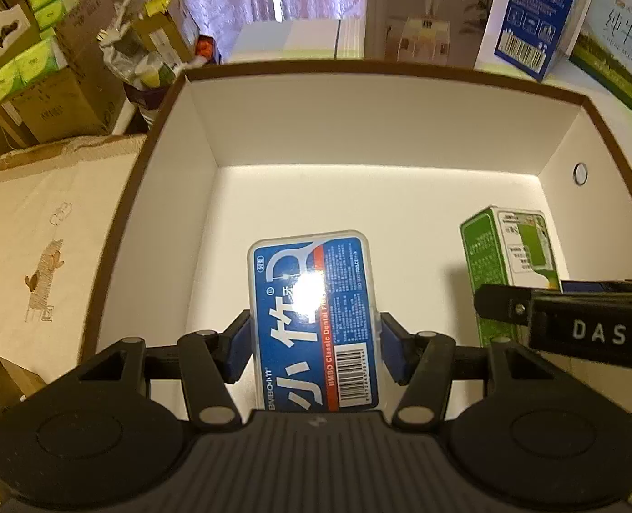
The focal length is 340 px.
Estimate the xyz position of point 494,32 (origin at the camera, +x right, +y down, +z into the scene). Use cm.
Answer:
(31.7, -38.9, 43.9)

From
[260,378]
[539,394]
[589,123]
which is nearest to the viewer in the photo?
[539,394]

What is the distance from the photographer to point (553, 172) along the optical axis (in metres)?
0.269

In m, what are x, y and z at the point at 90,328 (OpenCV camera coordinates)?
(-0.106, 0.036, 0.133)

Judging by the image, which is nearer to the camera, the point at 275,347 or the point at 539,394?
the point at 539,394

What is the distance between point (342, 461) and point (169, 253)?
0.658 ft

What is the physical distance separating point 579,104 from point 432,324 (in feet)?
0.757

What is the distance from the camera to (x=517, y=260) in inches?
6.47

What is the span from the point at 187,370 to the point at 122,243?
113mm

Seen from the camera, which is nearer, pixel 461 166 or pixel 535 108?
pixel 535 108

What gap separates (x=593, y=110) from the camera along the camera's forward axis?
7.61 inches

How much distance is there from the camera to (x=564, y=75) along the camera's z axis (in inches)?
15.70

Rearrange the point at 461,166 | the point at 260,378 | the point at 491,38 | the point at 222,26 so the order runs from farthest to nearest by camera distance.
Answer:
the point at 222,26
the point at 491,38
the point at 461,166
the point at 260,378

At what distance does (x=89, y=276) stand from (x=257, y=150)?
0.511 m

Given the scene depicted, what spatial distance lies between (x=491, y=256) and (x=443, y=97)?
13.3 cm

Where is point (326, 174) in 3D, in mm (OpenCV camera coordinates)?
(10, -75, 305)

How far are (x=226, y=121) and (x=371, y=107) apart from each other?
0.117 metres

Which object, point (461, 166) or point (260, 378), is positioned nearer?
point (260, 378)

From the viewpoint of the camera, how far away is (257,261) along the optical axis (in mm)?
143

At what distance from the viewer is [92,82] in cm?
69.4

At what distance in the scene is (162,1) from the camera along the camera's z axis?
0.634 m

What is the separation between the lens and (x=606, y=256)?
0.199 metres

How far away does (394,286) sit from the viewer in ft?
0.844
